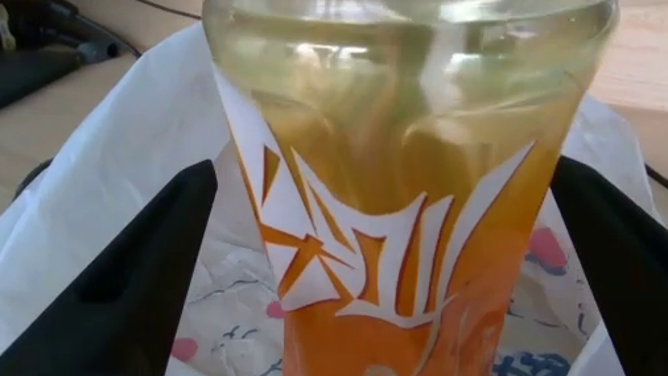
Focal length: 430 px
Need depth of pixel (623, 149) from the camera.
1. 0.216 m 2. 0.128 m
1
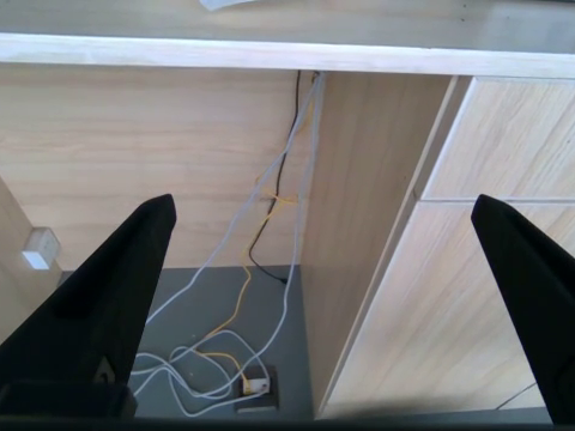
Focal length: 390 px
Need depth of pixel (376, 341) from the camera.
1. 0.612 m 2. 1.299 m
1
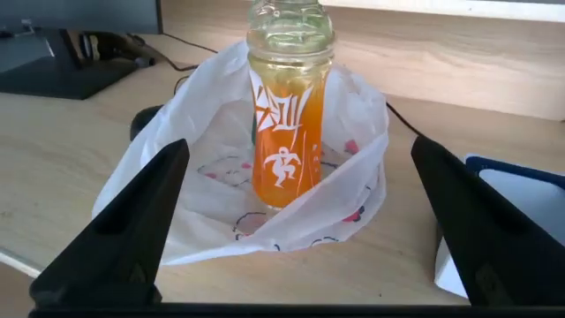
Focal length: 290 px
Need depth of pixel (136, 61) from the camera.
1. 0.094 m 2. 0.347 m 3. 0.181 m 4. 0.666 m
4
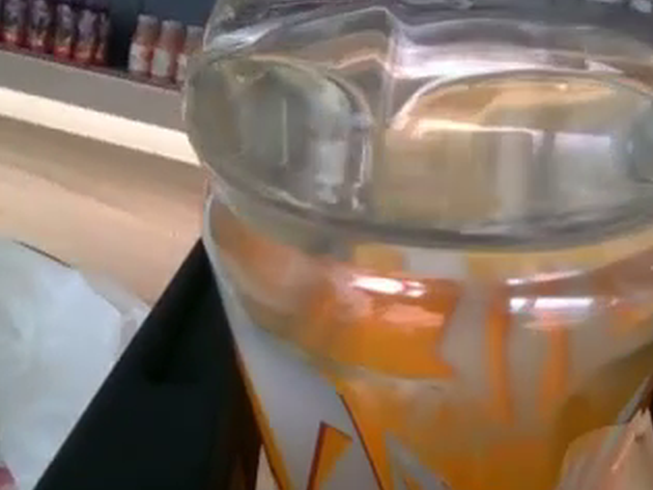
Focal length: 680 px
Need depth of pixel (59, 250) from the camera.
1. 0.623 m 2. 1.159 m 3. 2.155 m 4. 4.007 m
1
